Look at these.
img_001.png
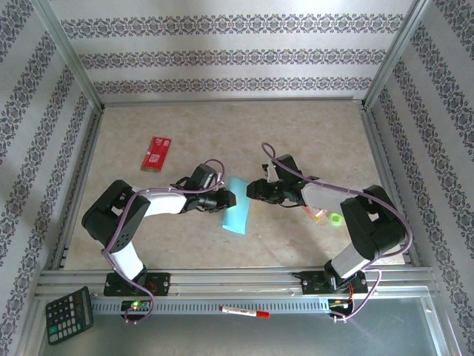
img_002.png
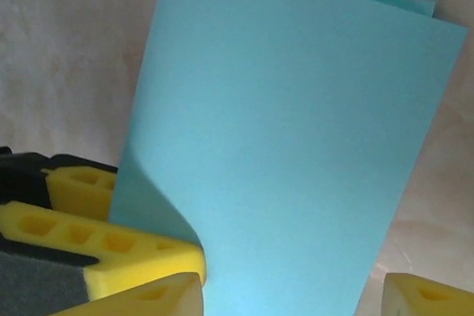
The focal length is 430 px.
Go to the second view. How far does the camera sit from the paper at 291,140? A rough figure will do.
13 centimetres
